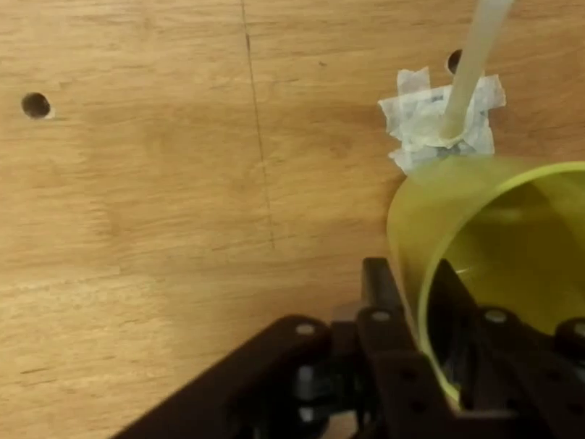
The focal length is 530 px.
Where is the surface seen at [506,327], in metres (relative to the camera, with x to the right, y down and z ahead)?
(0.050, 0.025, 0.122)

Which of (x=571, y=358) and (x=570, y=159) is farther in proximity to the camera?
(x=570, y=159)

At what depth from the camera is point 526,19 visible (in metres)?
0.196

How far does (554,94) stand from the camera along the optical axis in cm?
20.5

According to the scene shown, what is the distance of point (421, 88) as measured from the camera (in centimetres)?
20.0

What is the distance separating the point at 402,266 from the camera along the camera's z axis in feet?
0.534

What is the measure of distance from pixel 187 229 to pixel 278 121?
0.182 ft

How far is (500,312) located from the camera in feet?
0.418

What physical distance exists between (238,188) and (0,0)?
0.335ft

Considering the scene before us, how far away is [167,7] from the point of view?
0.188 m

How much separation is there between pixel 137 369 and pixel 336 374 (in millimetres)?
135

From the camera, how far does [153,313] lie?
221 millimetres

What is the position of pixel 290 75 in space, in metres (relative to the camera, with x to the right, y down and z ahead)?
(-0.001, -0.053, 0.197)

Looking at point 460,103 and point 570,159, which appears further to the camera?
point 570,159

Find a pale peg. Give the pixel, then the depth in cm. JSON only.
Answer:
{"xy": [473, 59], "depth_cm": 13.8}

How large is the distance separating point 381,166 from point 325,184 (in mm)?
23

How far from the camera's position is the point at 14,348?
0.221 meters
